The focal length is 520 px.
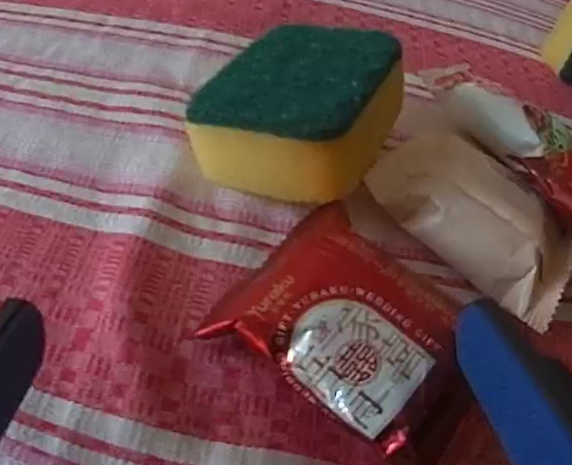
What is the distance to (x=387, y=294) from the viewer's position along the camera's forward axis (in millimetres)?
131

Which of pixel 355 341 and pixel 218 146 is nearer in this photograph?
pixel 355 341

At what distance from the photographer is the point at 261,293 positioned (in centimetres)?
13.8

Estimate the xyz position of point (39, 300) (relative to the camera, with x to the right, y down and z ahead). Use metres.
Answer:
(-0.069, 0.021, 0.135)

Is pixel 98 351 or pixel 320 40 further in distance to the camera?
pixel 320 40

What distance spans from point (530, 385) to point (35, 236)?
13.8 centimetres

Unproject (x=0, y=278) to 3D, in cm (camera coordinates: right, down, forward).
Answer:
(-8.3, 1.6, 13.6)

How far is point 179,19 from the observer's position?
0.224m

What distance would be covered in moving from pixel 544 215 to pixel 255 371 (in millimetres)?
106

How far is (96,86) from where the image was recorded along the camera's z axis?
0.616 feet

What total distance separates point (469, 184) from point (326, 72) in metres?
0.061

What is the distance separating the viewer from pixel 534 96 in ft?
0.778

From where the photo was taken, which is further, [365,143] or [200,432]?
[365,143]

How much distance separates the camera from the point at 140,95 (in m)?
0.189

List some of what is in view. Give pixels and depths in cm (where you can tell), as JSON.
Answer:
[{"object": "green-topped sponge", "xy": [298, 113], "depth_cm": 15.4}, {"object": "red snack packet", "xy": [349, 350]}]

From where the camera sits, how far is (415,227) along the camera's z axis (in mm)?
164

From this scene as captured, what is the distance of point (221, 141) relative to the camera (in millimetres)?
157

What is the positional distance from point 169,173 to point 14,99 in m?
0.074
